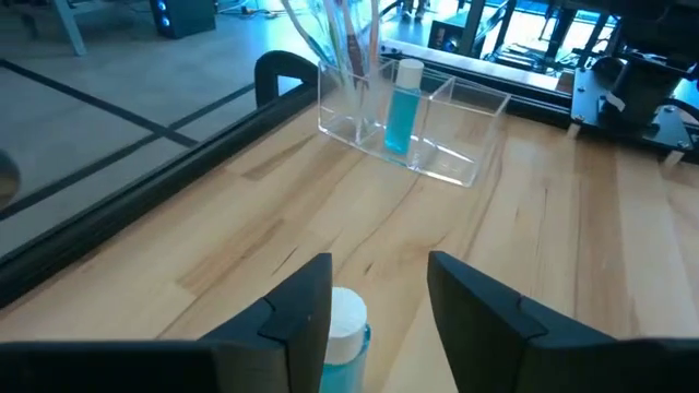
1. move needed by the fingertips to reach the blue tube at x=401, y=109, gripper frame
right 0.037 metres, up 0.020 metres, forward 0.257 metres
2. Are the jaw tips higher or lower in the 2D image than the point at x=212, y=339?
higher
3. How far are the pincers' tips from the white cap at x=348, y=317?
0.035 metres
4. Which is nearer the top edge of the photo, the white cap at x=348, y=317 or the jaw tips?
the jaw tips
